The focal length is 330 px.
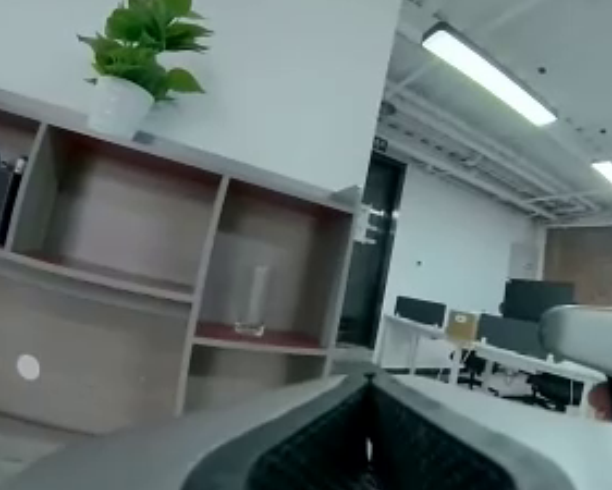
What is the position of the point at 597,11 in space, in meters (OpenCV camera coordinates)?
(1.658, -1.372, 1.166)

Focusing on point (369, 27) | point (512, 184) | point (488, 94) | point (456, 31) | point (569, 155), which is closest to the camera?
point (369, 27)

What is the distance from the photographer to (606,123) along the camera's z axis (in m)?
2.096

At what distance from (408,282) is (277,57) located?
3629 mm

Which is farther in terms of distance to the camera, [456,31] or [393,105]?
[393,105]

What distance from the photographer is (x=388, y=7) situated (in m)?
0.799

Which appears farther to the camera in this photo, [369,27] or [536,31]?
[536,31]

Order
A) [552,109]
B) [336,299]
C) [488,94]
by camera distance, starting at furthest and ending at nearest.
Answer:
1. [488,94]
2. [552,109]
3. [336,299]

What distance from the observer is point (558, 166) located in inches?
123.26

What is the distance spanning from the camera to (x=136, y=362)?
0.612 m

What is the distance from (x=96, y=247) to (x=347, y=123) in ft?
1.969

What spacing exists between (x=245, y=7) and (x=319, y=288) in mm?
669

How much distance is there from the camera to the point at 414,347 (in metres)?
3.842

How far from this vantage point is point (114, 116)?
49.9 centimetres

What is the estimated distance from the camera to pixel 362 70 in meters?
0.769

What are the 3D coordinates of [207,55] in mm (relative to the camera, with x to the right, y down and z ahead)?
(-223, -401, 643)

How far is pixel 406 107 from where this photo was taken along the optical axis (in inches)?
104.03

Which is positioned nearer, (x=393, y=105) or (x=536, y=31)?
(x=536, y=31)

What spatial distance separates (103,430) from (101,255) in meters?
0.345

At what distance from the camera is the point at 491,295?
4.383 m

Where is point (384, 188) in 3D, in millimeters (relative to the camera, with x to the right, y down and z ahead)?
(961, -702, 3929)

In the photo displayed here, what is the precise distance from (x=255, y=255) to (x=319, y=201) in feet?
0.616

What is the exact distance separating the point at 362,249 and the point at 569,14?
3080mm
